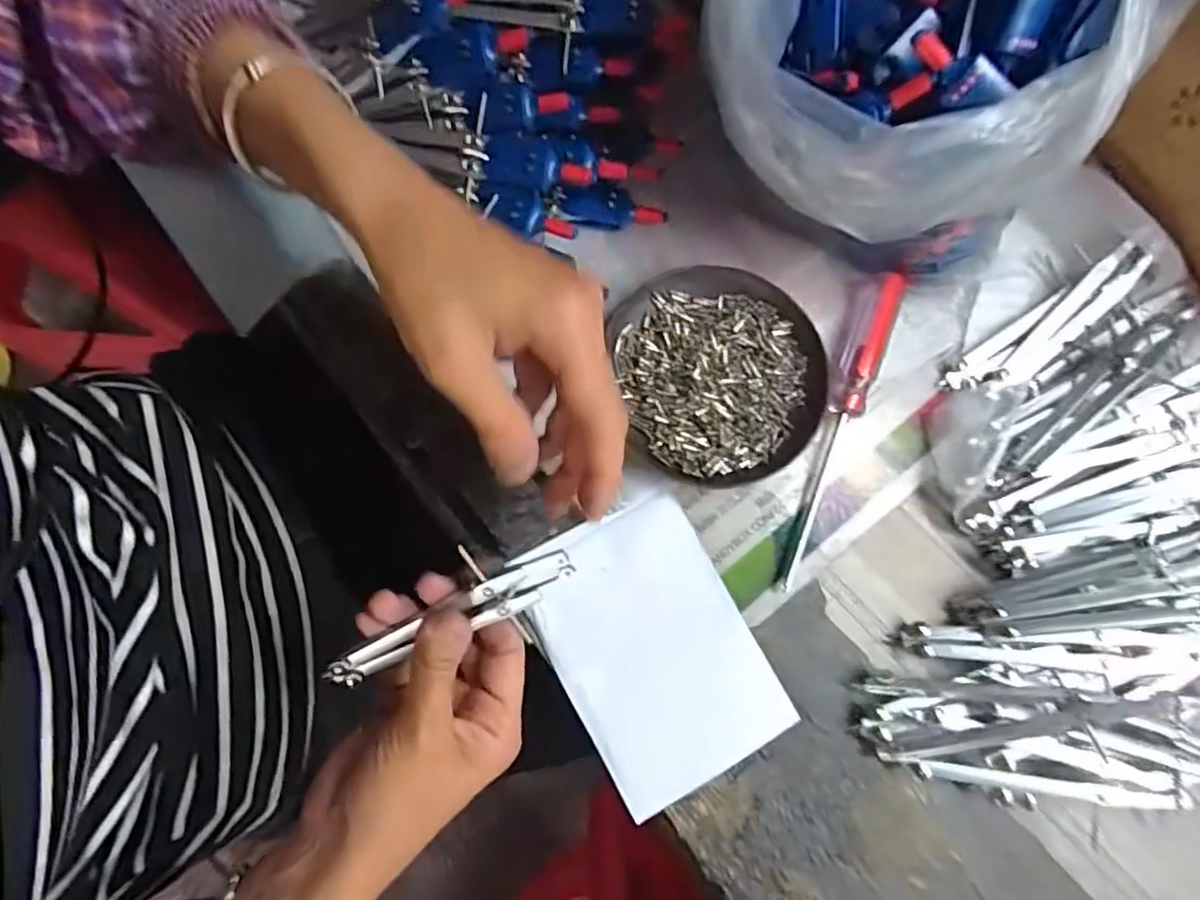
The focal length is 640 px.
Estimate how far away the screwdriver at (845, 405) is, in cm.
33.7
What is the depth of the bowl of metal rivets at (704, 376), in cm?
34.1
